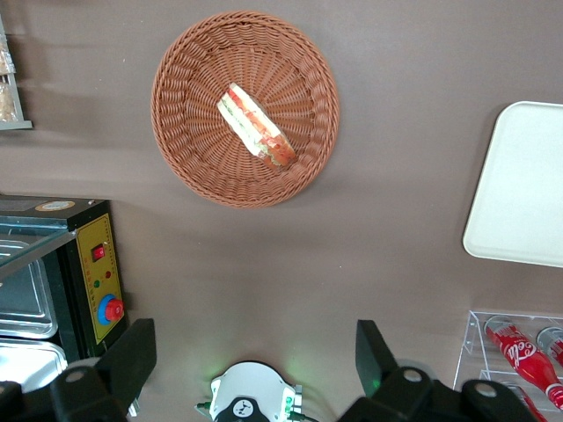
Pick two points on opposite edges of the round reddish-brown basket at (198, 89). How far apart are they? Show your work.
Actual size: about 29.0 cm
Edge pixels: (151, 109), (339, 109)
Size in pixels = 339 - 151 = 188 px
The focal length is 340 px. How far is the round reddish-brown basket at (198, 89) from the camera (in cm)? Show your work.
Depth = focal length * actual size / size in pixels = 340 * 29.0 / 188 = 52.4 cm
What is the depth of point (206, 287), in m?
0.696
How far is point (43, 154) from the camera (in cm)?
63.9
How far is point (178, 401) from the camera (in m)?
0.808
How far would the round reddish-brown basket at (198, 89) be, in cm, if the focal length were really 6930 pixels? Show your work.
Depth = focal length * actual size / size in pixels = 6930 * 29.0 / 188 = 1069.0 cm
